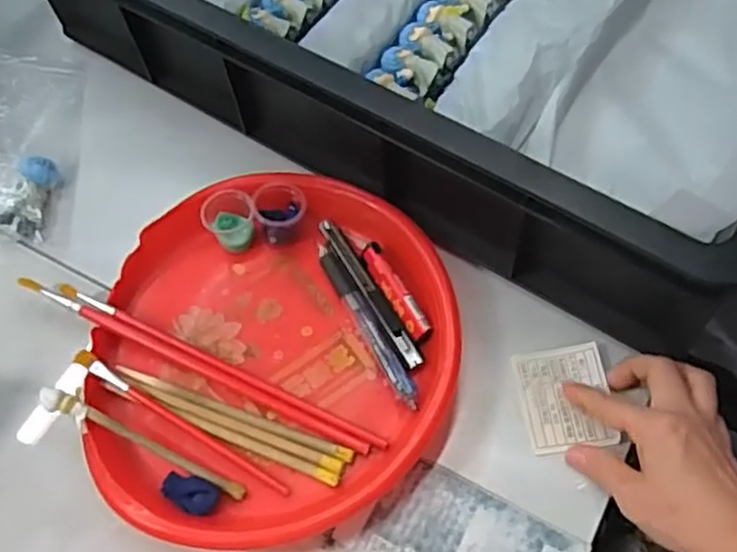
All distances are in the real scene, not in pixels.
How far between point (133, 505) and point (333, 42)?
0.367 metres

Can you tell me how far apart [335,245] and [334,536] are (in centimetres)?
19.8

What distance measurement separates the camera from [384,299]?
49.3 cm

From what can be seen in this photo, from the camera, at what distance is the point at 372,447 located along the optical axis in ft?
1.477

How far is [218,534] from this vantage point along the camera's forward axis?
43.2cm

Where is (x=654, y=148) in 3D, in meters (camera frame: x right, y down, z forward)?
(0.213, -0.095, 0.533)

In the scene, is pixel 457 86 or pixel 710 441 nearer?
pixel 710 441

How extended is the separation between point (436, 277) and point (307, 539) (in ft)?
0.602

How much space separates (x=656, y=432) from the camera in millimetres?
388

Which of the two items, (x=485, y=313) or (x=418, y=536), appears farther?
(x=485, y=313)

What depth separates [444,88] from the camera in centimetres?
55.9

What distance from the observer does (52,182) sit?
56.4 cm

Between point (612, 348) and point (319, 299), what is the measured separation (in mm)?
201

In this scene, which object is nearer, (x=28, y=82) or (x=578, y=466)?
(x=578, y=466)

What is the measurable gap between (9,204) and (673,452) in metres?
0.482

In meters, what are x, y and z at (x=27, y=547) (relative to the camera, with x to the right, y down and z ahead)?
(-0.210, 0.167, 0.445)

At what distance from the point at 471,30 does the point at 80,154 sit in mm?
336

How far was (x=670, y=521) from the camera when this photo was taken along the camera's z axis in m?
0.373

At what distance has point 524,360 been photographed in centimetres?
47.7

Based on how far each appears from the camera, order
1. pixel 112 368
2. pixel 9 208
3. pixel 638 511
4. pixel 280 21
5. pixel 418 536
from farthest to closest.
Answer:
pixel 280 21, pixel 9 208, pixel 112 368, pixel 418 536, pixel 638 511

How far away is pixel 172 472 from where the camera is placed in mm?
443

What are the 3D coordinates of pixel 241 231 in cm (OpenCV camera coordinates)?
(-9.1, -3.2, 52.2)

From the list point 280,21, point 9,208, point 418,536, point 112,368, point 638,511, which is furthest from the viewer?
point 280,21
